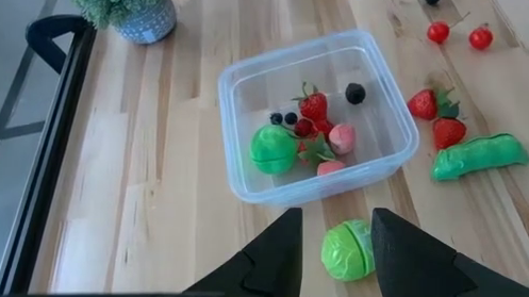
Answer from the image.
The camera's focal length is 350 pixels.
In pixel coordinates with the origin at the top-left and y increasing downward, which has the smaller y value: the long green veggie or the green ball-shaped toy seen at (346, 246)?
the long green veggie
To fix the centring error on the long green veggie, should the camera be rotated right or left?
right
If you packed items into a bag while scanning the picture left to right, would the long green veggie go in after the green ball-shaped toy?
yes
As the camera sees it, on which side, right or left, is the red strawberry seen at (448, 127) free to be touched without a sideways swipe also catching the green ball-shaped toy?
right
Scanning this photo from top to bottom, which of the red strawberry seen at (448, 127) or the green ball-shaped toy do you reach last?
the green ball-shaped toy
